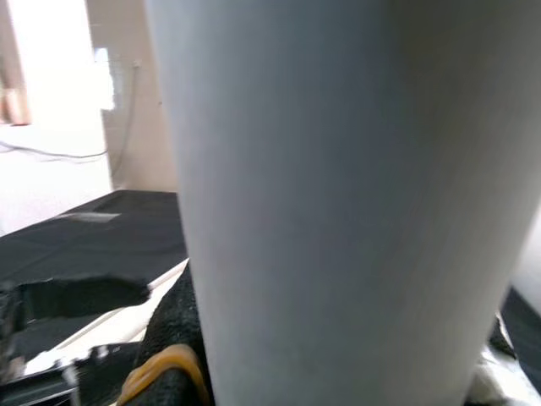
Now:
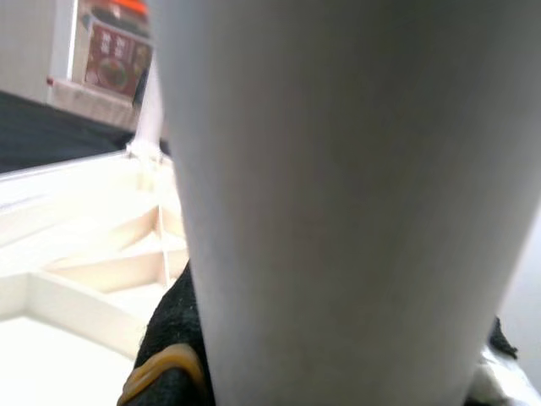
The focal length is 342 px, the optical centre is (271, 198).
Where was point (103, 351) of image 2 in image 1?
out of view
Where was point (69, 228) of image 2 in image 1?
hidden
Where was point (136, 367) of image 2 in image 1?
on the gripper
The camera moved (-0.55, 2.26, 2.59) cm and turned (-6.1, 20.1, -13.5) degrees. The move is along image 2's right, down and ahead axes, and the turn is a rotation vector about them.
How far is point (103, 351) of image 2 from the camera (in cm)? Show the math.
Match in image 1: out of view, so can't triangulate
Estimated depth ≈ 20.6 cm
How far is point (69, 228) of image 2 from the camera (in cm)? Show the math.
Match in image 1: hidden, so can't triangulate
Estimated depth ≈ 31.7 cm
